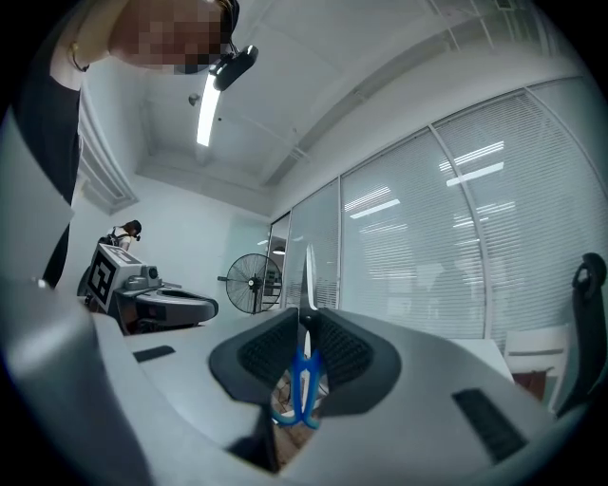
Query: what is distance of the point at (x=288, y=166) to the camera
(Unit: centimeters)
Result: Its depth is about 270.7 cm.
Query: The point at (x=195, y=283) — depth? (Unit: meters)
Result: Its depth is about 1.931 m.
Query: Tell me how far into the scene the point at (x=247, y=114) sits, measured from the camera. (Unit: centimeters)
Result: Close to 160.7 cm.
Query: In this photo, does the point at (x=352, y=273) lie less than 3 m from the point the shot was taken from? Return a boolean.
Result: true
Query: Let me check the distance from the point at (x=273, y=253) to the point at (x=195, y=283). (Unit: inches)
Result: I get 59.0 in.
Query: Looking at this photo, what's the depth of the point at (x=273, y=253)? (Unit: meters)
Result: 2.772 m, roughly.
